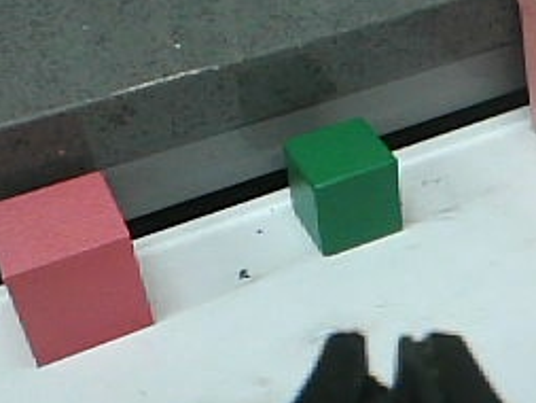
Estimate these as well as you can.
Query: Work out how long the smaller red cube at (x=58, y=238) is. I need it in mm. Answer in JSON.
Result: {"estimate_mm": 82}
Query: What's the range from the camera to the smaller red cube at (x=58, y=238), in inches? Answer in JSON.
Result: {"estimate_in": 19.5}
